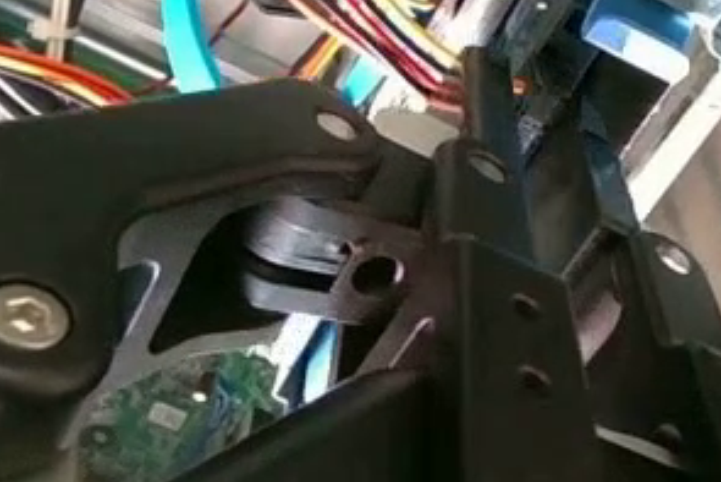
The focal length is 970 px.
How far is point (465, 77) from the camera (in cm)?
15.4
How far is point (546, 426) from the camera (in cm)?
7.9
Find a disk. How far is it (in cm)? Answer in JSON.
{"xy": [634, 18], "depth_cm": 14.1}
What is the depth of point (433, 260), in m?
0.103
